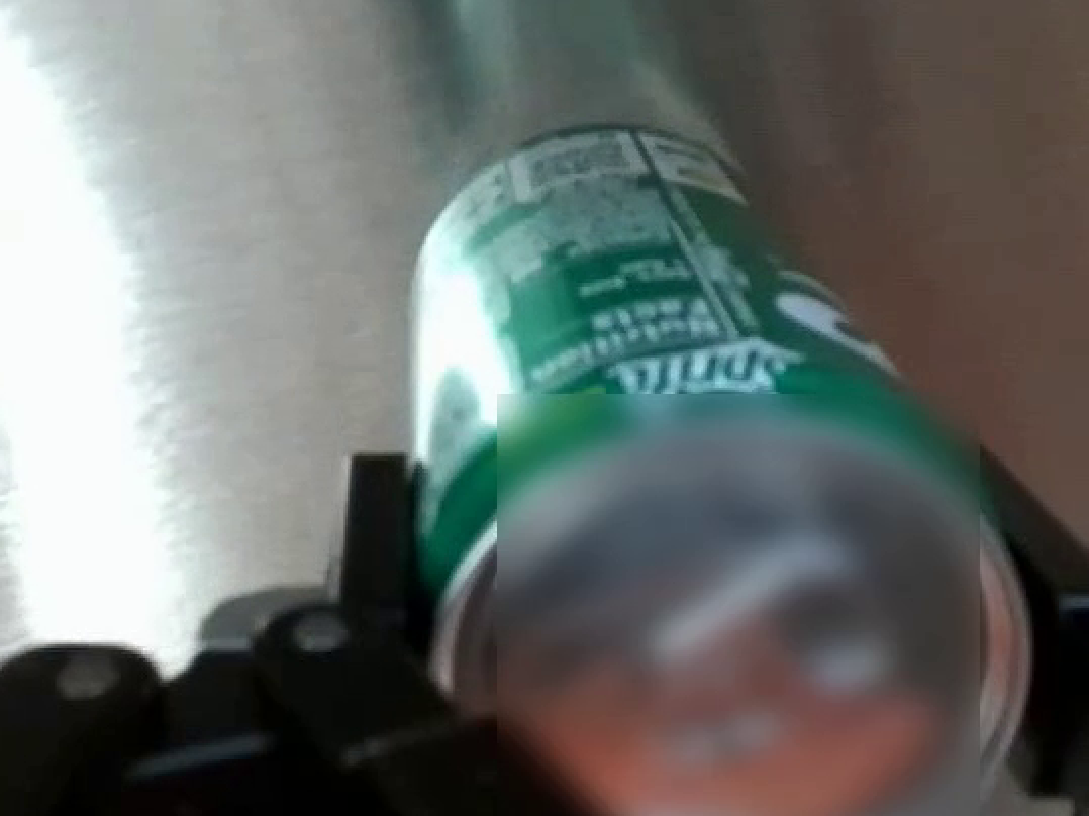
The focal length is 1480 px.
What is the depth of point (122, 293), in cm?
23.4
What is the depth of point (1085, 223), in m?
0.21
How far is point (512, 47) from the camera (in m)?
0.21
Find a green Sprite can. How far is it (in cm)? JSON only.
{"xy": [716, 566], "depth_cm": 13.3}
